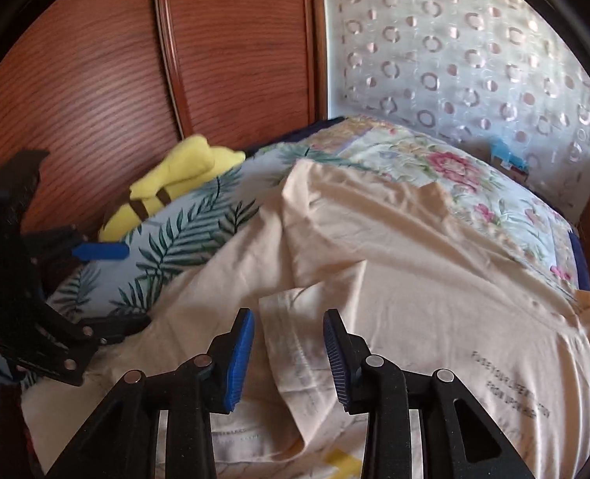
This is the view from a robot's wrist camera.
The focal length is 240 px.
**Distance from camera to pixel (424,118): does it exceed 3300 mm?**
nope

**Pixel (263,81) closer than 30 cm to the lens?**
nope

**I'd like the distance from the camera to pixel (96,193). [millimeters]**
Maybe 496 mm.

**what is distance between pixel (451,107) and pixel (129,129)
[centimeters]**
That's roughly 184.7 cm.

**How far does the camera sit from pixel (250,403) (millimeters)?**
Approximately 95 mm.

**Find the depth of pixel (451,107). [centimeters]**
126.2 cm or so.

